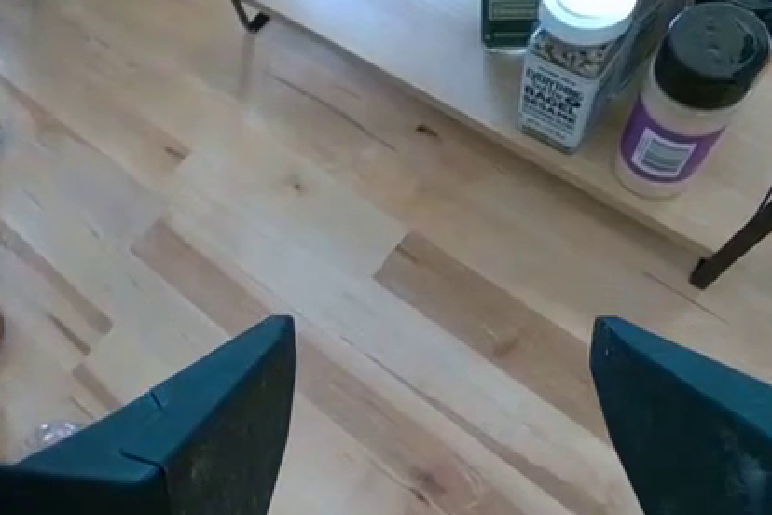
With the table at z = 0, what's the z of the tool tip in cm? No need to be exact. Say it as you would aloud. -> Twenty-seven centimetres.
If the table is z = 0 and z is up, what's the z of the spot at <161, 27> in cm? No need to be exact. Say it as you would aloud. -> Zero centimetres.
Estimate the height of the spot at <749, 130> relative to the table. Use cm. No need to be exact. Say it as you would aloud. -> Five centimetres.
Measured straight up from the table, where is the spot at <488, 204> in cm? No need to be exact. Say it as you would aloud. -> Zero centimetres.
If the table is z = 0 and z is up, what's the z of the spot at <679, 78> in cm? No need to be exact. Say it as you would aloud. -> Fifteen centimetres.
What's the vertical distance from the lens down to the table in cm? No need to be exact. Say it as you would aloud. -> Thirty-eight centimetres.
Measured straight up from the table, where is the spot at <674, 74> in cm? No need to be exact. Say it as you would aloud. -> Fifteen centimetres.
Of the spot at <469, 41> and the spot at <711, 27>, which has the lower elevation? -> The spot at <469, 41>.
